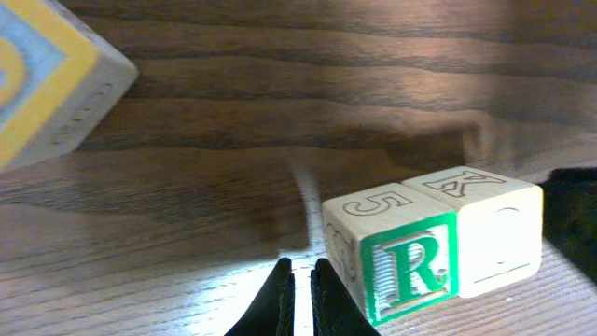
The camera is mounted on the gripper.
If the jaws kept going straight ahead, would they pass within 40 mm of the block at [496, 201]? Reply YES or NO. NO
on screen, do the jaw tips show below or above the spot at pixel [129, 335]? above
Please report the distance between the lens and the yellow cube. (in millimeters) 53
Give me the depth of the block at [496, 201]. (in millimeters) 86
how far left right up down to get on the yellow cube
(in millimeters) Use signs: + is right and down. (-40, -63)
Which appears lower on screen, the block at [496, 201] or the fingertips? the fingertips
